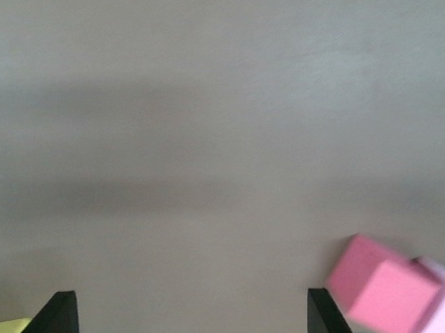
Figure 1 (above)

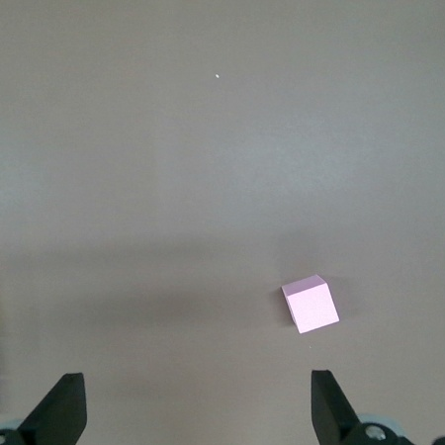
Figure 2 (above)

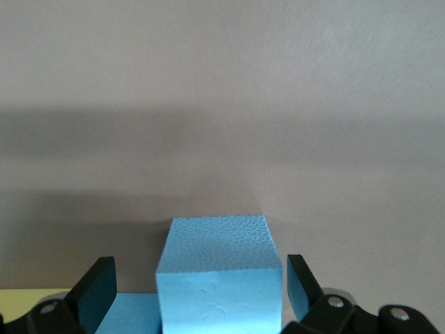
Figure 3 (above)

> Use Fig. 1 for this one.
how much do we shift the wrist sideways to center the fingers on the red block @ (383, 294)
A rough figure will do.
right 6 inches
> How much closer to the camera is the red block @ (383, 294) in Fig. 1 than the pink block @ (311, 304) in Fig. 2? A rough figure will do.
8 inches
